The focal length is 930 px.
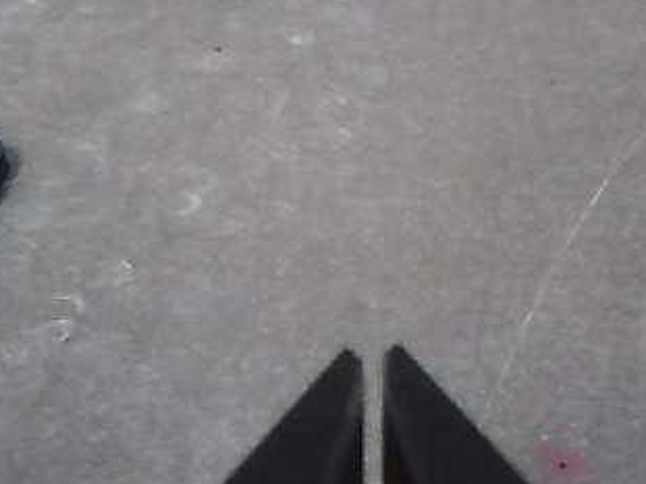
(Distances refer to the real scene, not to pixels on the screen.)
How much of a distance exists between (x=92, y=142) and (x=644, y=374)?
0.762ft

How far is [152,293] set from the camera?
0.310 metres

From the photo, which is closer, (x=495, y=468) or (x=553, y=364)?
(x=495, y=468)

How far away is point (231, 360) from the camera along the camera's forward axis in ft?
0.937

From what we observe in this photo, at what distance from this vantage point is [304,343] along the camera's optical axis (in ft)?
0.946

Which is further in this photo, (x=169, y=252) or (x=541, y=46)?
(x=541, y=46)

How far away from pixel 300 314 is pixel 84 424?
7.1cm

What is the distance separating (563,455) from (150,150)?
20.5 cm

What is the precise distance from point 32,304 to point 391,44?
21.3 cm

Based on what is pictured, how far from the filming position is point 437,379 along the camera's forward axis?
275mm

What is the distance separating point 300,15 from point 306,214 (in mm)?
167

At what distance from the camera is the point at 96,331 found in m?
0.299

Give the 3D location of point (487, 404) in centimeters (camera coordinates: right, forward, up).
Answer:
(4.6, 26.6, -4.5)

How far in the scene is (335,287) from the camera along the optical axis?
30.8 cm

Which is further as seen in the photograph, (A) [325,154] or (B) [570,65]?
(B) [570,65]

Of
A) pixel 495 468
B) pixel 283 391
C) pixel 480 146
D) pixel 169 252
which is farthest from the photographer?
pixel 480 146

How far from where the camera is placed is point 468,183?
0.349 metres

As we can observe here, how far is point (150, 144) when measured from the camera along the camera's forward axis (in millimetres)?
381

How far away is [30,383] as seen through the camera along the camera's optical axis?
11.16 inches

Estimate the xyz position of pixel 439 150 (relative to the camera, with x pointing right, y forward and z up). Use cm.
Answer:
(4.6, 36.7, 3.6)

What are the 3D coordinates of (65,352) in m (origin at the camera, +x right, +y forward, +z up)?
(-0.077, 0.292, -0.033)

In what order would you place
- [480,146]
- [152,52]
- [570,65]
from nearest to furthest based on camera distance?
[480,146] → [570,65] → [152,52]

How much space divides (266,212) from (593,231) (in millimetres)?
116
